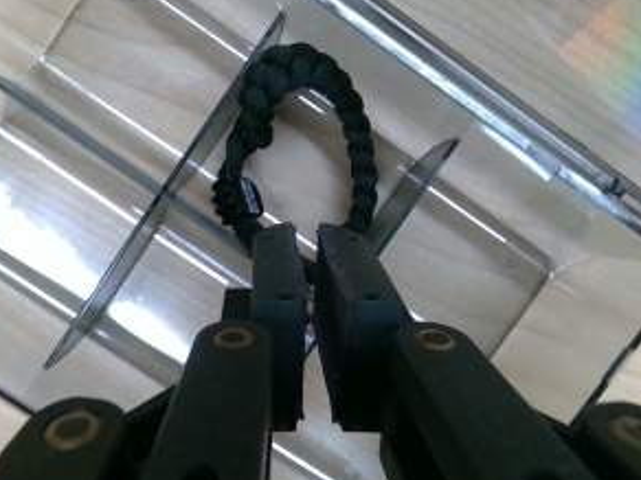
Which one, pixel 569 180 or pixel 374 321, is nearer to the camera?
pixel 374 321

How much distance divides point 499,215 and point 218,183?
0.092m

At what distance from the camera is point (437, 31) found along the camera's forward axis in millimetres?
156

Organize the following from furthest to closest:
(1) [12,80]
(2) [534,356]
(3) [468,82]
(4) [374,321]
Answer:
(2) [534,356] > (1) [12,80] > (3) [468,82] > (4) [374,321]

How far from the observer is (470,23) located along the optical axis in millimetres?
157

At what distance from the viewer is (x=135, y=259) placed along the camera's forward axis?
150mm

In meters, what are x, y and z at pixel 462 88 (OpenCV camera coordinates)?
(0.032, -0.035, 0.114)

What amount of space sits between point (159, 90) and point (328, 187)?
2.44 inches

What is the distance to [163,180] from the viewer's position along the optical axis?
0.149m

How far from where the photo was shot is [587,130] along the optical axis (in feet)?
0.540

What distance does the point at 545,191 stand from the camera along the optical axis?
16.4cm

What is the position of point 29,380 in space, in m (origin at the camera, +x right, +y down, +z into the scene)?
(-0.098, 0.048, 0.150)

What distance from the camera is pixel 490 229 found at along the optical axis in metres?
0.163

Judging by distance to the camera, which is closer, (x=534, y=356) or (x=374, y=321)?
(x=374, y=321)

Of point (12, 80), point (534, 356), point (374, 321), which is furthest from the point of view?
point (534, 356)

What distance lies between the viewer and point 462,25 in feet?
0.515

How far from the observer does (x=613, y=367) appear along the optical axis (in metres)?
0.128

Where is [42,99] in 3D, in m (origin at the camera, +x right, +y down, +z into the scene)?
(-0.088, -0.045, 0.143)

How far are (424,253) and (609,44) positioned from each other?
3.44 inches

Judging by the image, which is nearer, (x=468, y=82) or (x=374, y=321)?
(x=374, y=321)

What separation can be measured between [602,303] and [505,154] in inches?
2.38

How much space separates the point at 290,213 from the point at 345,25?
62 mm

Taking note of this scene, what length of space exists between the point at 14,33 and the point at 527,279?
0.184m
